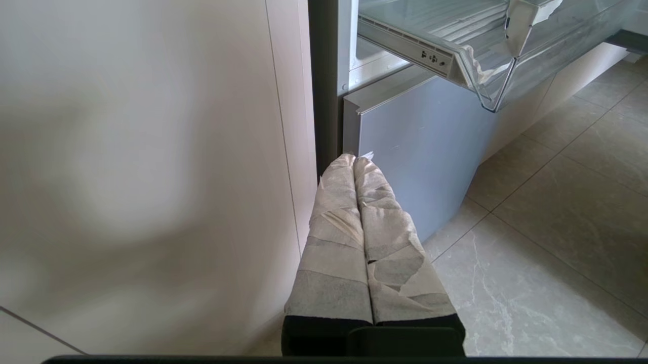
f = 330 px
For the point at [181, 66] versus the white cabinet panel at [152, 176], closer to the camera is the point at [181, 66].
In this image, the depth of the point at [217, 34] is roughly 404 mm.
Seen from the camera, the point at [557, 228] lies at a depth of 1347 mm.
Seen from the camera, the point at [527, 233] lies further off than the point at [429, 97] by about 672 mm.
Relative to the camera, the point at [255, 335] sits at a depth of 1012 mm.
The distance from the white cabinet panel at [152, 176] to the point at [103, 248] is 136 mm.
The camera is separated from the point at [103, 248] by 486 mm.
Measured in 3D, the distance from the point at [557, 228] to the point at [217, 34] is 1482 mm.
